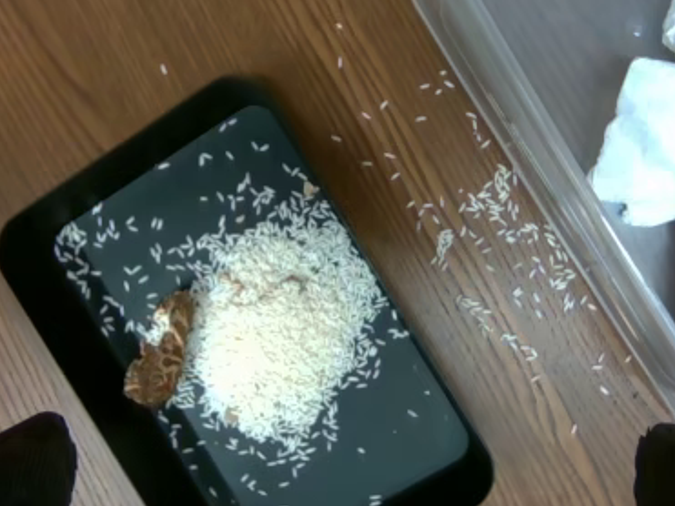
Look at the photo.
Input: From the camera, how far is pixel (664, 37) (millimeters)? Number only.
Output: 304
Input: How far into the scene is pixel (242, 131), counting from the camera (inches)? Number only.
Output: 14.0
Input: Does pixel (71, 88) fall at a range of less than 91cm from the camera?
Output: Yes
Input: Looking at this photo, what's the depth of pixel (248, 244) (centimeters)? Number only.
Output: 36.0
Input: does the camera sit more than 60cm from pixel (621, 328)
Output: No
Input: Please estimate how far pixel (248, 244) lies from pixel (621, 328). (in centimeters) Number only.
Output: 22.6
